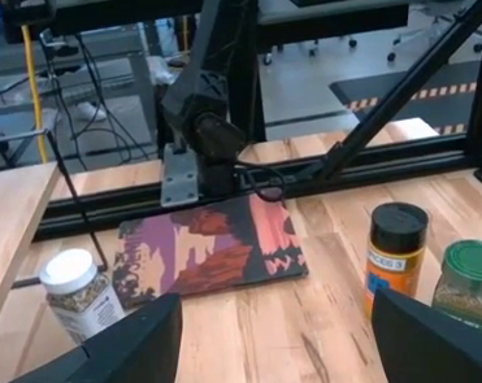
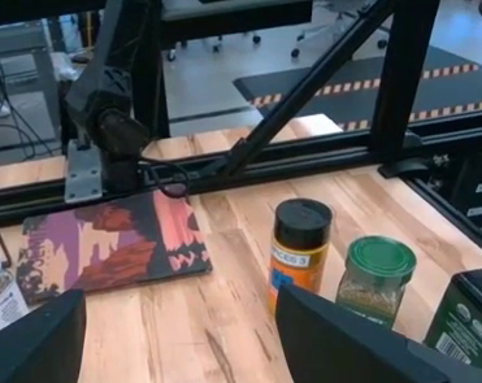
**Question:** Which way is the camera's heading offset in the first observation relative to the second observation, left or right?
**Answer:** left

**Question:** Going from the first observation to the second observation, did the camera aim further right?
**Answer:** yes

